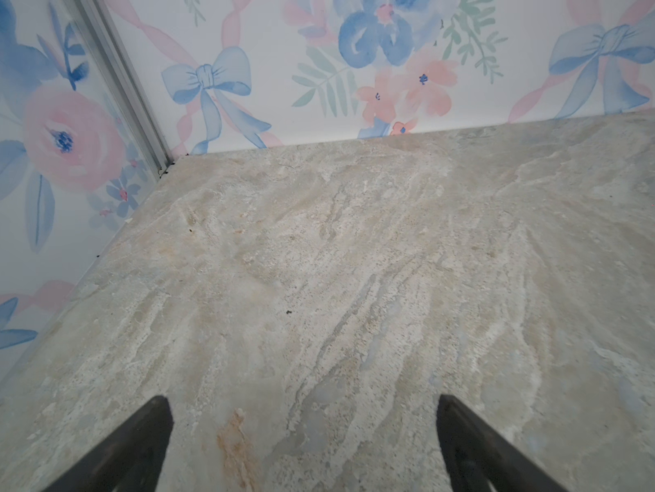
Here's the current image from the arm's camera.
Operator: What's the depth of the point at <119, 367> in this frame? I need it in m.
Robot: Roughly 0.197m from the viewpoint.
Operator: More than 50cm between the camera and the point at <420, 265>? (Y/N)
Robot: N
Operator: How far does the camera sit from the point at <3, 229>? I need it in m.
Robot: Maybe 0.254m.
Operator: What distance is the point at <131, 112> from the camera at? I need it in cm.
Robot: Its depth is about 42.4cm.
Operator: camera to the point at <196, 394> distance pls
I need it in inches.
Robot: Approximately 7.1in.
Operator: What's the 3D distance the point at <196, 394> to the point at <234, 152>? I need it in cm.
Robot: roughly 36.4cm
